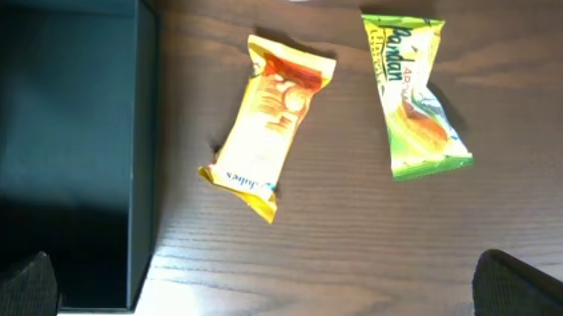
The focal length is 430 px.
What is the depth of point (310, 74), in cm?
30.9
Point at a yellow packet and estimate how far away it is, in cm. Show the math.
Position in the image: (293, 74)
Opposite edges: (237, 195), (293, 48)
Apparent size = √((293 - 237)² + (195 - 48)²) = 157 px
True size ≈ 11.0 cm
Distance = focal length · true size / apparent size = 430 · 11.0 / 157 = 30.1 cm
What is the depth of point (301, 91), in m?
0.30
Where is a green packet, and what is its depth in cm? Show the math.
Position in the image: (429, 152)
Opposite edges: (404, 18), (433, 172)
Apparent size = √((433 - 404)² + (172 - 18)²) = 157 px
True size ≈ 11.3 cm
Distance = focal length · true size / apparent size = 430 · 11.3 / 157 = 30.9 cm
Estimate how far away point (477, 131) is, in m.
0.34
